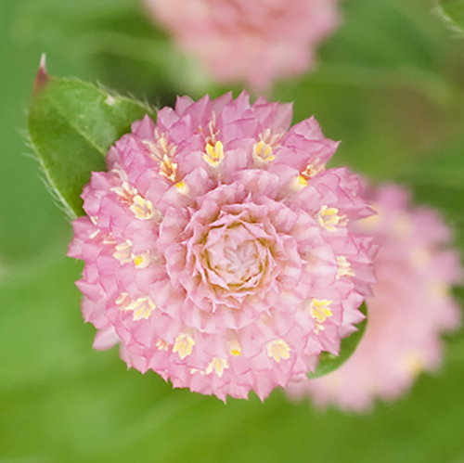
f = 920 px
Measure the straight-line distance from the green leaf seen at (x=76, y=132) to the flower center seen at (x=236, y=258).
around 17 millimetres

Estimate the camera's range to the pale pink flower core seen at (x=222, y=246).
around 65 millimetres

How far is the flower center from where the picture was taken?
around 65 millimetres

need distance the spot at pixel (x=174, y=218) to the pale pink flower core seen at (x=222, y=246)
around 4 millimetres

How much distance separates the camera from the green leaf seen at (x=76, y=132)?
around 71 millimetres

